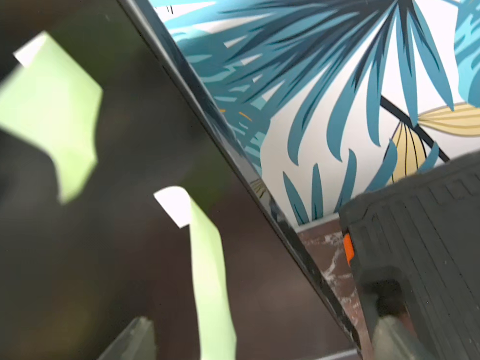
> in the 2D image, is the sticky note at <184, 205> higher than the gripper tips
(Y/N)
Y.
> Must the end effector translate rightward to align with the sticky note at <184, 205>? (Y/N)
N
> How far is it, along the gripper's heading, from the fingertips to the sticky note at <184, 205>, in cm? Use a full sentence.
The sticky note at <184, 205> lies ahead of the gripper tips, along the gripper axis, by 4.7 cm.
